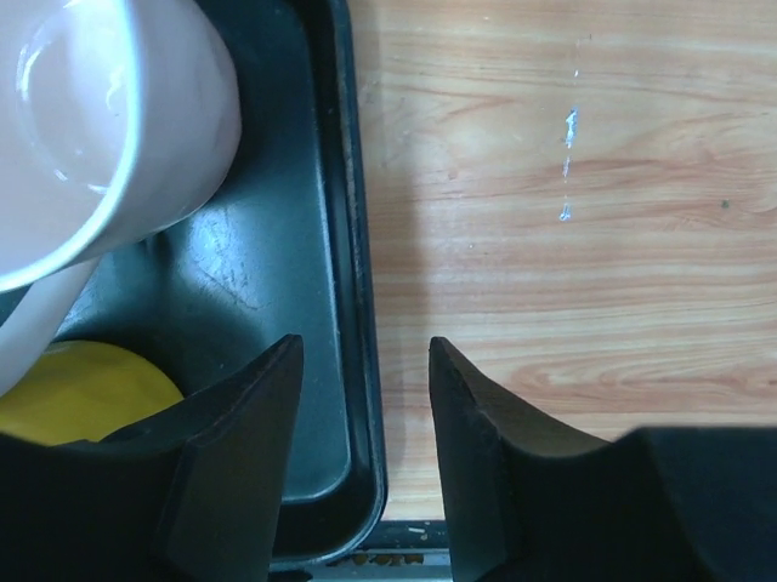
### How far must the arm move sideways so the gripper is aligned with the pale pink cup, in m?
Left 0.038 m

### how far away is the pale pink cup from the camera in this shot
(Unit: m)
Approximately 0.086 m

